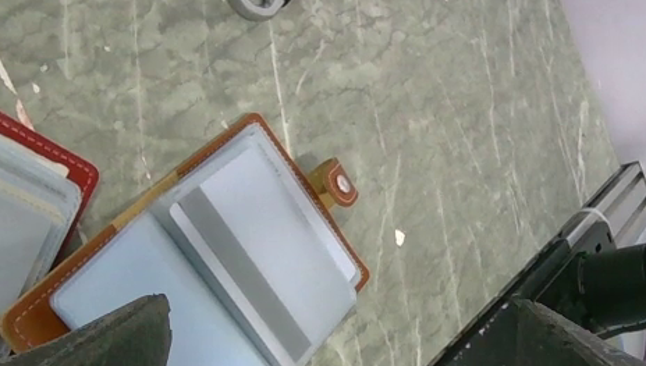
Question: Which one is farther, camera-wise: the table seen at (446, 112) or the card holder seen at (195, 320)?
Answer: The table is more distant.

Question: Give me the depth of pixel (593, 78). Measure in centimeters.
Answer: Its depth is about 70.5 cm.

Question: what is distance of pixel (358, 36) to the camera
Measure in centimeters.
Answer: About 37.8 cm.

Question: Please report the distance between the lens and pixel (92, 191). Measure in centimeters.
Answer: It's about 22.7 cm away.

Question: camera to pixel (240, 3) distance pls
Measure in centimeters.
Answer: About 30.5 cm.

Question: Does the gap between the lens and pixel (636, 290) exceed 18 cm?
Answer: yes

